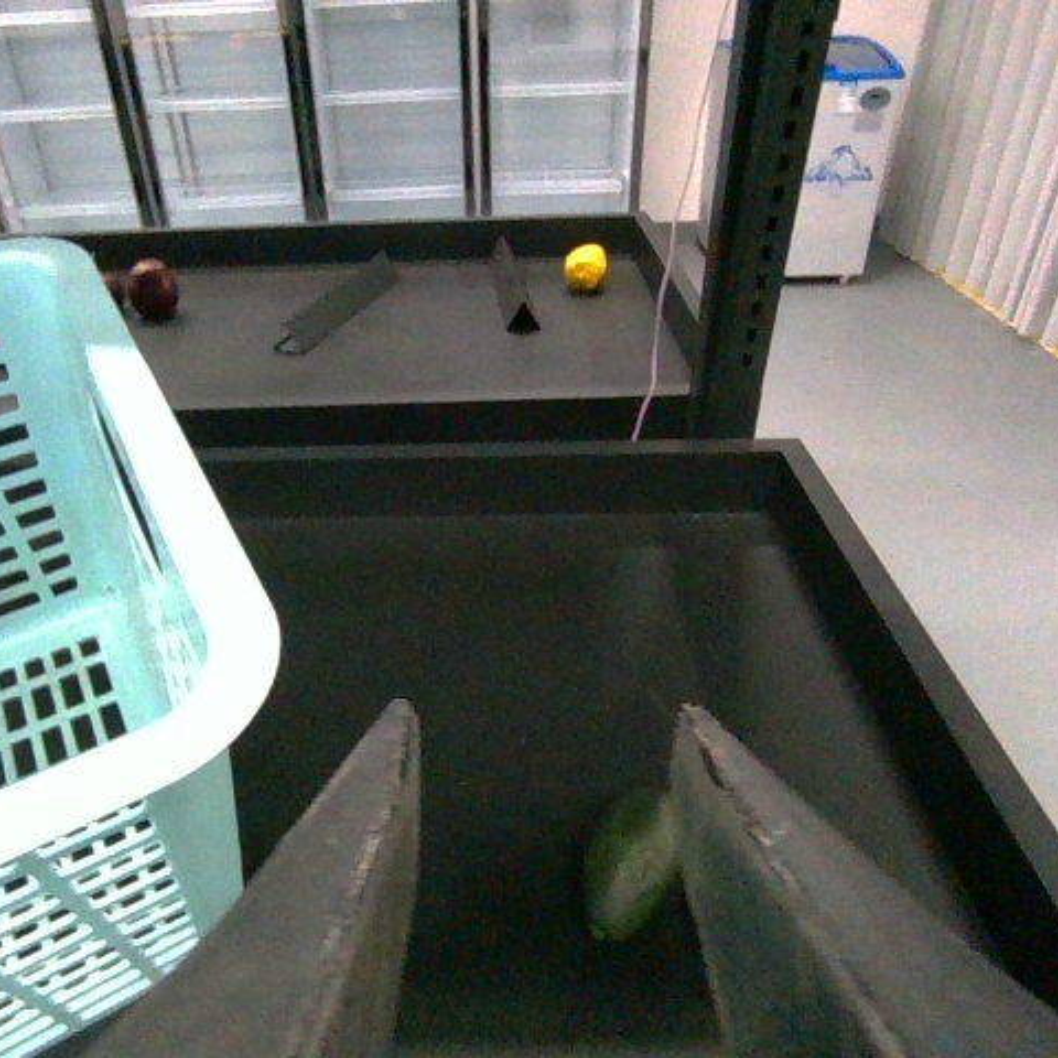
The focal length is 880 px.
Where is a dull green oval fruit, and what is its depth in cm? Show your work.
Location: (631, 867)
Edges: (632, 792), (632, 935)
Size in the image = 935 - 792 = 143 px
Actual size ≈ 8.2 cm
Depth = focal length * actual size / size in the image = 880 * 8.2 / 143 = 50.5 cm
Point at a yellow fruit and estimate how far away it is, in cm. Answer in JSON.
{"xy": [587, 265], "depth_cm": 139.3}
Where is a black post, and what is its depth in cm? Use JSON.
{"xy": [759, 221], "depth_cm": 75.1}
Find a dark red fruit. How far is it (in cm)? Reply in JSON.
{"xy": [153, 289], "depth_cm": 132.3}
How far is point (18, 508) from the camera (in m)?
0.401
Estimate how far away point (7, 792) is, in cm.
16.9
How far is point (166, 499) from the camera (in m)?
0.239
